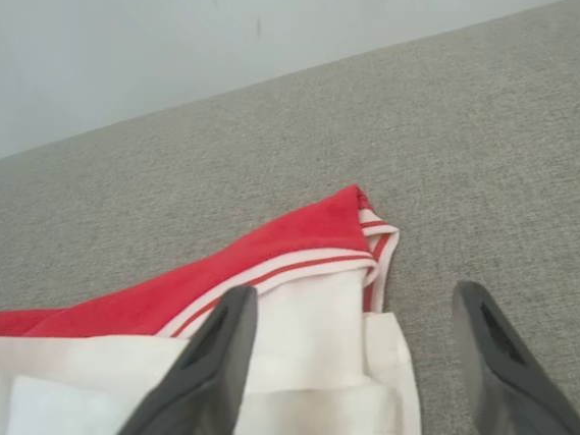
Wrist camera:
Query: What's the z-distance of point (177,194) from the camera (m)? Number only.
Result: 0.285
Query: If you measured from the camera, would point (96,102) or point (285,182) be closer?
Result: point (285,182)
Query: Let me know whether point (398,428) is farther from the camera than 0.1 m.
Result: yes
